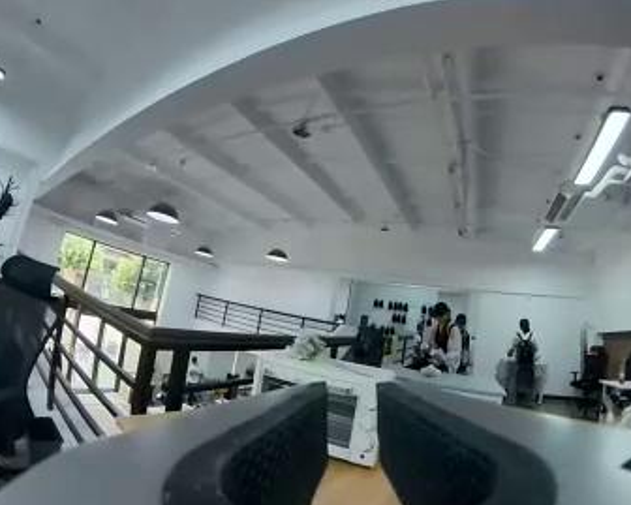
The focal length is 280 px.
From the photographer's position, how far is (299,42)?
3.162ft

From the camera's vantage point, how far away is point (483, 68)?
2.163 metres

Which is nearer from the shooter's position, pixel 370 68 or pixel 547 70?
pixel 547 70

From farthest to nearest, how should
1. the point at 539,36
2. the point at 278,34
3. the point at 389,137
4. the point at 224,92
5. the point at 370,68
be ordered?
the point at 389,137 → the point at 370,68 → the point at 224,92 → the point at 278,34 → the point at 539,36

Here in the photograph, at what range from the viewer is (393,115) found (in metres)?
3.341

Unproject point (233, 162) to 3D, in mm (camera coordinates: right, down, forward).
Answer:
(-1730, -1871, 5729)

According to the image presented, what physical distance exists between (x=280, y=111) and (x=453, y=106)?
2.461 m

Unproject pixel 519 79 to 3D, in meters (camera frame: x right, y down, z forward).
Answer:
(1.980, -1.724, 2.106)

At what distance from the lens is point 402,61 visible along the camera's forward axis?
2486mm

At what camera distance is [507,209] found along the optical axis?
14.979ft

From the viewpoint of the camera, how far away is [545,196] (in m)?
3.750

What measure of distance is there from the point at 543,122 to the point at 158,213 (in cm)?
573.6

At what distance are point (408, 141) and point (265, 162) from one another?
295.2 centimetres

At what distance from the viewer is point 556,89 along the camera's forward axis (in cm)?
198.4

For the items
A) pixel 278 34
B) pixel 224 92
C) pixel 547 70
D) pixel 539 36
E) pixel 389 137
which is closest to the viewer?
pixel 539 36

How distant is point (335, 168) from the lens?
207.18 inches

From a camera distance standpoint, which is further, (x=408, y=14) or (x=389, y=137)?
(x=389, y=137)

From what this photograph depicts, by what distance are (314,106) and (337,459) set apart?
3903mm

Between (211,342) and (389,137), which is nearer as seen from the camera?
(211,342)

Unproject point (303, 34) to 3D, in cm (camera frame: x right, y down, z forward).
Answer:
(-6.5, -83.8, 93.1)

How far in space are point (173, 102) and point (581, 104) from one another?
3664 mm

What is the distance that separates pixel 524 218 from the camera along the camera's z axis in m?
4.665

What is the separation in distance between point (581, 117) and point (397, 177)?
3.092 metres
